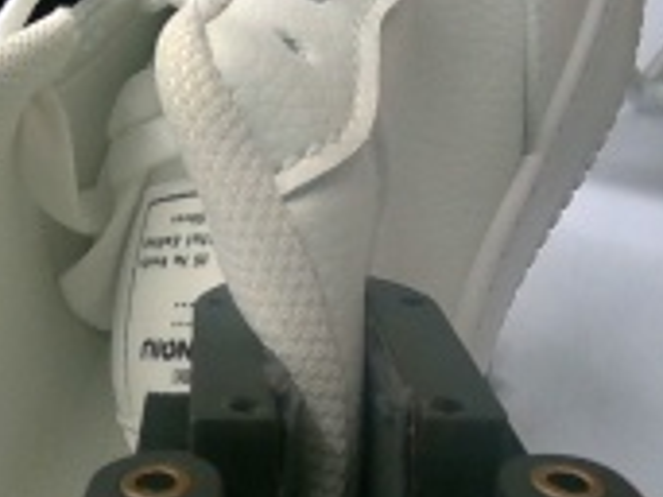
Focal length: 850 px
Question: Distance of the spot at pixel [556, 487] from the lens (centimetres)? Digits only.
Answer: 7.1

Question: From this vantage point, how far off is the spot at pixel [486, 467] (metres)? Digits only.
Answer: 0.075

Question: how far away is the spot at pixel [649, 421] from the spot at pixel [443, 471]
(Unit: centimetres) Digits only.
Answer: 27.4

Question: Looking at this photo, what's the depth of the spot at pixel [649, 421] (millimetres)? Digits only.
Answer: 323

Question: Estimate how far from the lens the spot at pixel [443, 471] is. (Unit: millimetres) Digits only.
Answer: 75

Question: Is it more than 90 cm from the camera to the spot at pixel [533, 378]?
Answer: no

